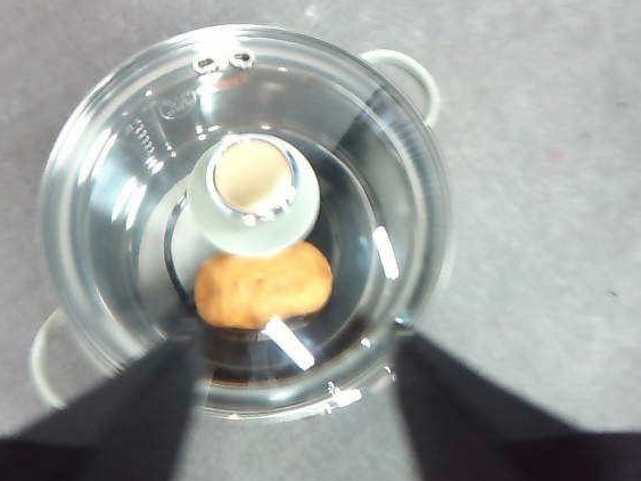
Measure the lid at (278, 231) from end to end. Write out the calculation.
True size ≈ 24.2 cm
Endpoints: (61, 131), (425, 299)
Apparent size = √((425 − 61)² + (299 − 131)²) = 401 px
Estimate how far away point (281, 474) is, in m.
0.405
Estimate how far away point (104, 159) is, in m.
0.322
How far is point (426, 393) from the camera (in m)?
0.104
